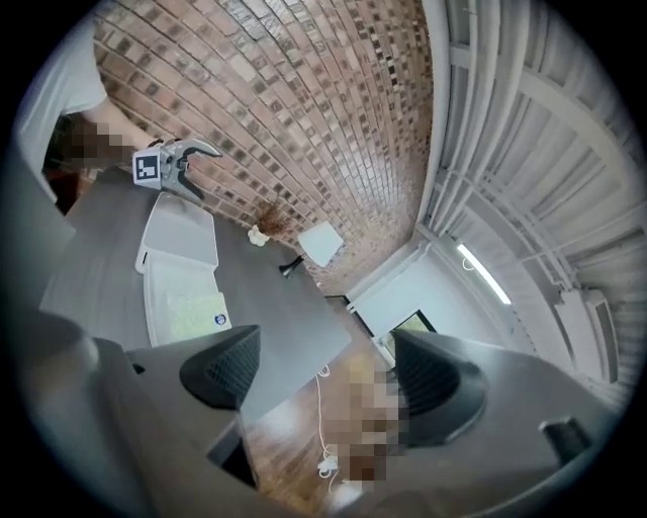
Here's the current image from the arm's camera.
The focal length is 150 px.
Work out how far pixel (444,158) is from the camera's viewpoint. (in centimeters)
around 157.6 centimeters
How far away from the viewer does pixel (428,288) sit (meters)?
around 3.079 meters
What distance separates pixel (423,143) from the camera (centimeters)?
around 106.8 centimeters
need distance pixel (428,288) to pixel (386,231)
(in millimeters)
around 2044 millimeters
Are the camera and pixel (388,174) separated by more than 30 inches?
yes
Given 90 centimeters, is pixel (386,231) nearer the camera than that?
no
